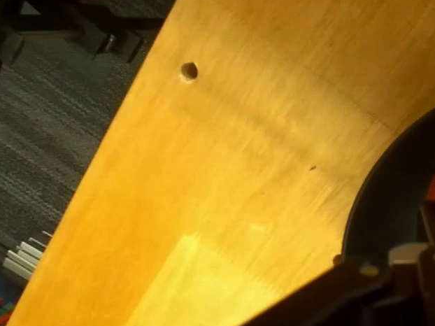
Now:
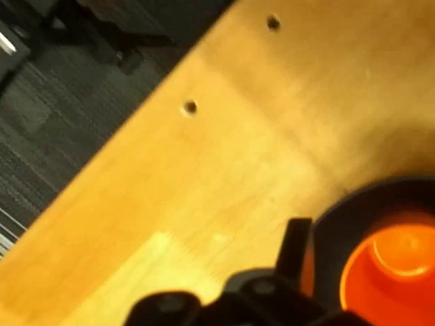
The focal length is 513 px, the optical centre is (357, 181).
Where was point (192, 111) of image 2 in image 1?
[193, 75]
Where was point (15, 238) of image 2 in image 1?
hidden
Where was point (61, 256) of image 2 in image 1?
[84, 282]
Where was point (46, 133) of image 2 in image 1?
hidden
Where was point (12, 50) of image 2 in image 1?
out of view
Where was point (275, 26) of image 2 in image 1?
out of view
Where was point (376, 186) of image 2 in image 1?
out of view
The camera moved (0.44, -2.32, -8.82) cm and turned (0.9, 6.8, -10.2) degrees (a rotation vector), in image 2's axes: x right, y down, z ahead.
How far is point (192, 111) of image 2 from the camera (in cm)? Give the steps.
Match in image 1: (193, 75)
Lens distortion: small
Corrected for the turn = (193, 75) rotated by (-0.9, -6.8, 10.2) degrees = (146, 45)
Parallax in y = 45 - 111 = -66 px
Pixels from centre = 45 - 181 = -136 px
Depth = (focal length · move down - pixels from centre · move ahead) / parallax = (513 · (-2.32) - (-136) · (-8.82)) / (-66) = (-1190.16 - 1199.52) / (-66) = -2389.68 / (-66) = 36.2 cm
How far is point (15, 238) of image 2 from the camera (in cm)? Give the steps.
Match in image 1: hidden, so can't triangulate
Depth by eye ≈ 125.8 cm
